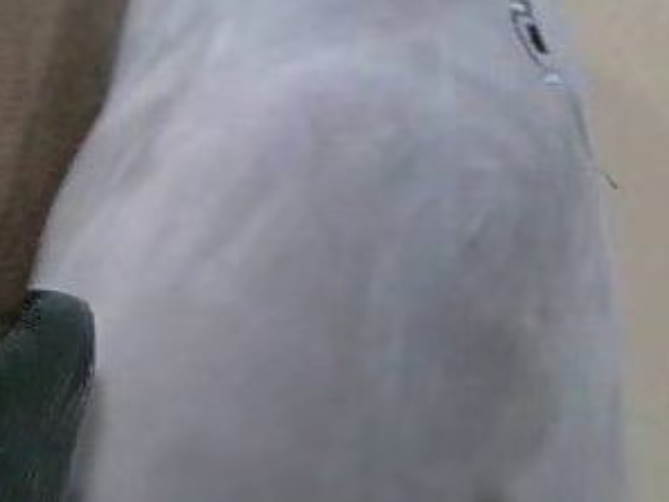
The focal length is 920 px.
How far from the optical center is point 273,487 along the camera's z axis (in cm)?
11.7

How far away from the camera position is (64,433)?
0.100 meters

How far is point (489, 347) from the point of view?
0.471ft

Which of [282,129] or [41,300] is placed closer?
[41,300]

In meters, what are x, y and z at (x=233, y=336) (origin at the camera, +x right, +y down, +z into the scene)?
(-0.014, 0.011, 0.122)

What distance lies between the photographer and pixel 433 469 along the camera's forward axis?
132mm

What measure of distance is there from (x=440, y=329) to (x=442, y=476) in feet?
0.070

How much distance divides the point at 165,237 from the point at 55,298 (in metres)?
0.022

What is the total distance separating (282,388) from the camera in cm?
12.1

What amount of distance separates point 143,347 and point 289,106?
0.046 metres

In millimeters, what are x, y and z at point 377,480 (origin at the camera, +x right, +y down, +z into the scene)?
(6, 31, 126)

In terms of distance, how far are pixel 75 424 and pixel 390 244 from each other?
5.4 cm

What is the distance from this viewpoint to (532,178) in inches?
6.32

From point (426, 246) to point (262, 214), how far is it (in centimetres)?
2.6

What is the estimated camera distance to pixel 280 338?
0.124 meters

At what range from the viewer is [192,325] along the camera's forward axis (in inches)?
4.77

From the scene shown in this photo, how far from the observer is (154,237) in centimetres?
13.0

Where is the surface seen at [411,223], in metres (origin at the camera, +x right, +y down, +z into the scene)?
(0.012, -0.004, 0.140)

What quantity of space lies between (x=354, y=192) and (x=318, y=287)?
17 millimetres
